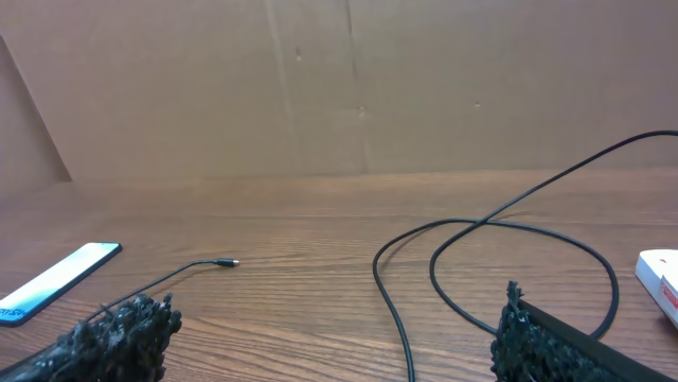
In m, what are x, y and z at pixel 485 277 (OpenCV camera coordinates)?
(0.157, 0.092, 0.359)

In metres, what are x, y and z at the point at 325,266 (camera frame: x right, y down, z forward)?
(-0.012, 0.094, 0.418)

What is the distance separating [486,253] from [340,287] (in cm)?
17.2

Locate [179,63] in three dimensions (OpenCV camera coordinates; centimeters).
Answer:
(-31.0, -25.0, 67.7)

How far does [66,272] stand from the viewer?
483mm

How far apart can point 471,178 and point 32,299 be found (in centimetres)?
64.5

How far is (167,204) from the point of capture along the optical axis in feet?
2.204

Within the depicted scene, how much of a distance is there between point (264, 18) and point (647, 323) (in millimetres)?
638

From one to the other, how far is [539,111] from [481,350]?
0.402 metres

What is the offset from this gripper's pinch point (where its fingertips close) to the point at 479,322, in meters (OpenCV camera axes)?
(0.129, 0.084, 0.212)

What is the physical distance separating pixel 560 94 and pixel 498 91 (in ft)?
0.286

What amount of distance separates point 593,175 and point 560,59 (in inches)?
7.04

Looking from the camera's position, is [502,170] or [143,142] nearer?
[502,170]

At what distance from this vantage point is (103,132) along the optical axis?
32.14 inches

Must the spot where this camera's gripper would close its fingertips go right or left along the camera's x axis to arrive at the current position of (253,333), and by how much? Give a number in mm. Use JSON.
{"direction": "left", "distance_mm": 81}

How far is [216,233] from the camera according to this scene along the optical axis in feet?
1.751

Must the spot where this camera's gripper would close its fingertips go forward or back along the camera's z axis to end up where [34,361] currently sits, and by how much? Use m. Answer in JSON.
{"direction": "back", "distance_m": 0.036}

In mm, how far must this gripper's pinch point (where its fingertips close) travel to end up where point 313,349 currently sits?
244

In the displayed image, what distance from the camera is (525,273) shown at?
1.163 ft

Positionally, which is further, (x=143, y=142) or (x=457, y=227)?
(x=143, y=142)

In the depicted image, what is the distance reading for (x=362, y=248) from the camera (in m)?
0.438

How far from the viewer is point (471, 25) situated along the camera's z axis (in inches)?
19.94

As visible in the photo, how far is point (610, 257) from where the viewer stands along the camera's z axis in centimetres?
35.5

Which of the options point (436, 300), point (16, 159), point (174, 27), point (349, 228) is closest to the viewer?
point (436, 300)

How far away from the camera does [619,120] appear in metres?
0.502

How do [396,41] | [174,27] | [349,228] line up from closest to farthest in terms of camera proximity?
[349,228] → [396,41] → [174,27]

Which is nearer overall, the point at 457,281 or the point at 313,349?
the point at 313,349
